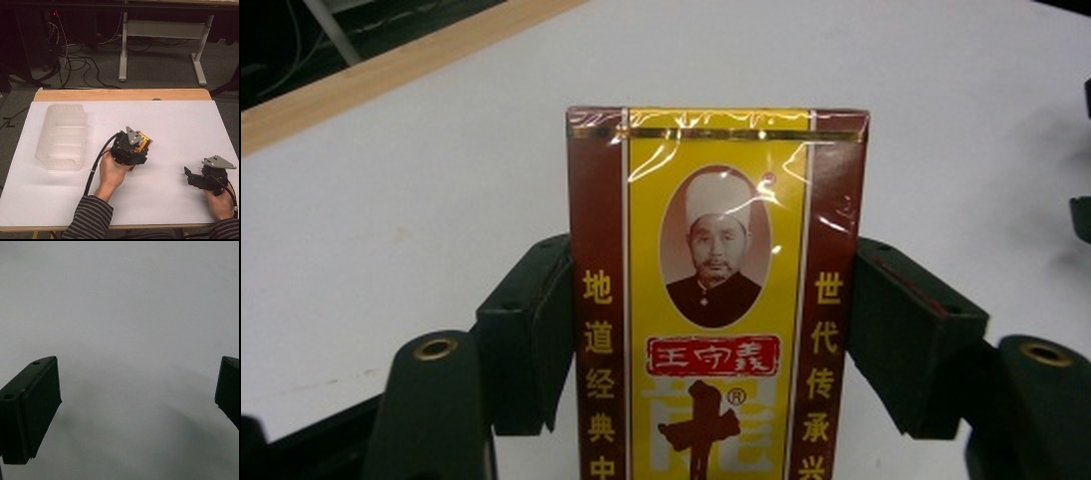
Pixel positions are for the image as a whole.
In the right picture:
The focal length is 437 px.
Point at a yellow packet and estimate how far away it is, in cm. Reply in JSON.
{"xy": [719, 301], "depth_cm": 8.7}
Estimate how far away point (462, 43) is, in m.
0.334
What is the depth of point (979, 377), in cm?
6.5
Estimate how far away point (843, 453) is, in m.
0.149
